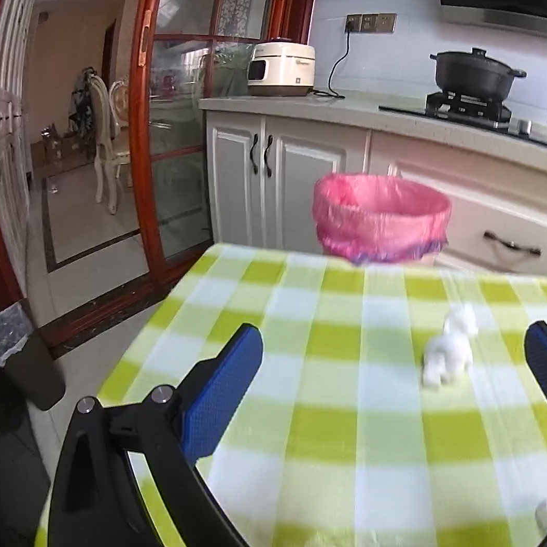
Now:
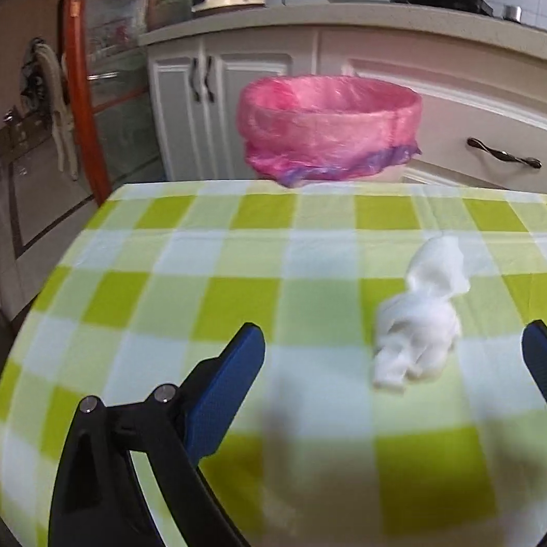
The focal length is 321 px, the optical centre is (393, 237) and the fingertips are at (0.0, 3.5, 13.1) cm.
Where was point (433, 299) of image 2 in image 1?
[457, 336]
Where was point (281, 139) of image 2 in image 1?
[352, 230]
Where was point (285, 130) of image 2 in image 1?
[357, 224]
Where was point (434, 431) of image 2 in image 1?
[455, 410]
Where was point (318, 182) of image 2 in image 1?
[378, 264]
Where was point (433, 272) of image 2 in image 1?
[458, 323]
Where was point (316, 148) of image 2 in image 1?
[378, 239]
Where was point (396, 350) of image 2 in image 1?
[437, 363]
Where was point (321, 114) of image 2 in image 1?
[383, 216]
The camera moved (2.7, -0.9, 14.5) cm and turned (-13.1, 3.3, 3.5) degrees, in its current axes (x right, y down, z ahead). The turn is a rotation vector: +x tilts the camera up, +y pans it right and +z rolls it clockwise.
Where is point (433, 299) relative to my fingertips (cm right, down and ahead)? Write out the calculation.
Match in image 1: (457, 336)
Lens distortion: too large to triangulate
Estimated depth ~ 16.1 cm
Right of the camera = (x - centre x) * depth / focal length = (433 - 393) * 16.1 / 321 = 2.0 cm
Down from the camera = (y - centre y) * depth / focal length = (299 - 237) * 16.1 / 321 = 3.1 cm
Offset = (right, down, depth) - fingertips = (2.0, 3.1, 16.1) - (0.0, 3.5, 13.1) = (2.0, -0.4, 3.0) cm
Between the fingers? no
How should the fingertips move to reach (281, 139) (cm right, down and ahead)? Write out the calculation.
Match in image 1: (352, 230)
Lens distortion: too large to triangulate
Estimated depth ~ 31.6 cm
Right of the camera ~ -12.0 cm
Down from the camera ~ -10.5 cm
Offset = (right, down, depth) - fingertips = (-12.0, -10.5, 31.6) - (0.0, 3.5, 13.1) = (-12.0, -14.0, 18.5) cm
Between the fingers? no
